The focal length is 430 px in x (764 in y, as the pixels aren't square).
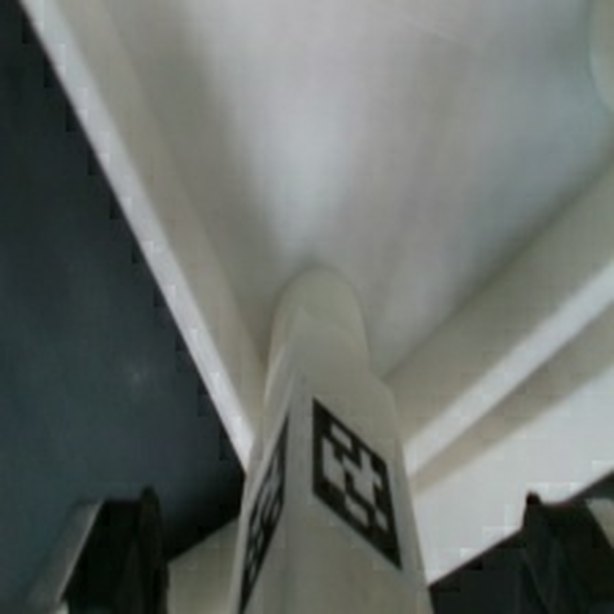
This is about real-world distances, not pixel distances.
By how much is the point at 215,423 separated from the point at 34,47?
0.090m

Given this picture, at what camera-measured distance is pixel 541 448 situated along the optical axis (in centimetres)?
13.0

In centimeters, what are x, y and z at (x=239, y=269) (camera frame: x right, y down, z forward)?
(-2.4, -0.6, 14.5)

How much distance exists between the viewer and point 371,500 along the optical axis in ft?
0.295

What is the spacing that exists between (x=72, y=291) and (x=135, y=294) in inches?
0.84

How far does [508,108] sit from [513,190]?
0.60 inches

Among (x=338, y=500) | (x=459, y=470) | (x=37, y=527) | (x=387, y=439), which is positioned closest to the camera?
(x=338, y=500)

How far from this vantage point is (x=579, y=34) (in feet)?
0.429

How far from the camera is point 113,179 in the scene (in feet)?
0.362

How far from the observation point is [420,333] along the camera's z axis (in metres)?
0.151

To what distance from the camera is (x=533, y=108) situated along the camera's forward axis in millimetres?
135

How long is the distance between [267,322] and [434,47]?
0.239 ft

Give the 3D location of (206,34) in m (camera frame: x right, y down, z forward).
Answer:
(-0.031, -0.045, 0.129)

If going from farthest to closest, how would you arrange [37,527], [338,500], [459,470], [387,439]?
[37,527]
[459,470]
[387,439]
[338,500]

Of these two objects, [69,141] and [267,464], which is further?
[69,141]

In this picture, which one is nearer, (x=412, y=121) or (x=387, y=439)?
(x=387, y=439)

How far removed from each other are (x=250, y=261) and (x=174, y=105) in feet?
0.119

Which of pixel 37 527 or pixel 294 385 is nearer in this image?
pixel 294 385

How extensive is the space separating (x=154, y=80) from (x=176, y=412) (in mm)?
67

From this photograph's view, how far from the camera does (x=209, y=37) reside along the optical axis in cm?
13.0

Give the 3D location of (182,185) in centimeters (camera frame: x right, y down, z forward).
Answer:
(-4.1, -2.1, 13.8)

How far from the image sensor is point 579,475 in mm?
132

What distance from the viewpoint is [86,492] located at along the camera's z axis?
0.168 meters
